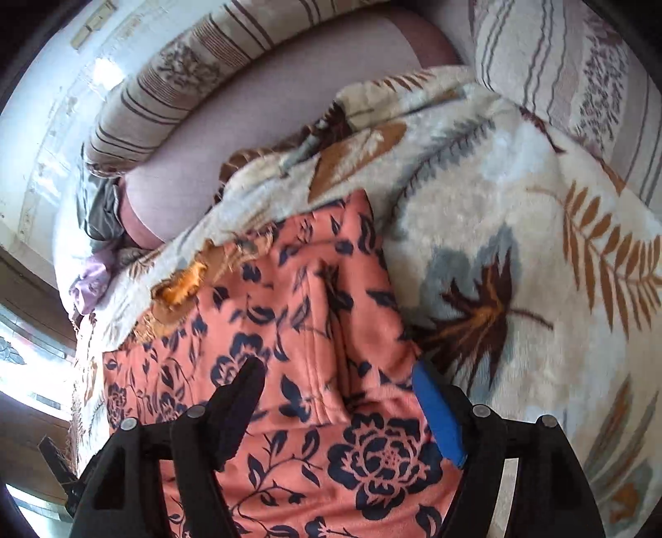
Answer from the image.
Prompt: Camera distance of point <512, 195>? [m] A rough figure will do. Number only.
Response: 0.17

Prompt: Find the distance between point <521, 287> and the camera. [m] A rough figure will do. Number only.
Response: 0.14

Prompt: What distance separates point <478, 257> from point <512, 195>? [m] A rough figure will do. Number only.
Response: 0.07

Prompt: I want to know how far point <227, 198> is from the camera. [m] A rough figure will do. Number only.
Response: 0.39

Prompt: From this vantage point, how far off is point <478, 257>? [m] A rough figure will do. Number only.
Response: 0.17

